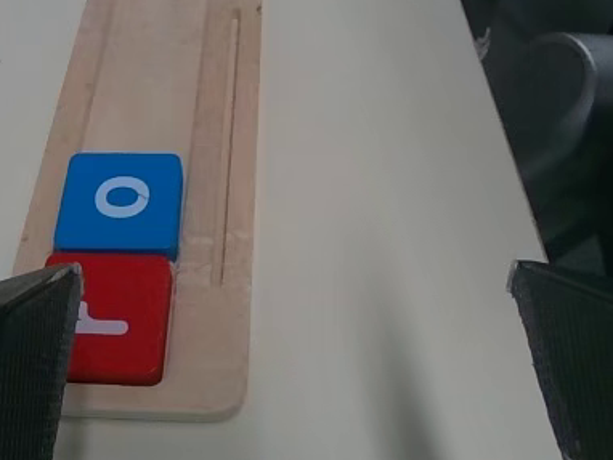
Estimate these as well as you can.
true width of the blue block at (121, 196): 3.0cm.
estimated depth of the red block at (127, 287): 14.9cm.
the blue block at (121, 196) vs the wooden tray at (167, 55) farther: The wooden tray.
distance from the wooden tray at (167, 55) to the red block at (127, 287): 8.8cm.
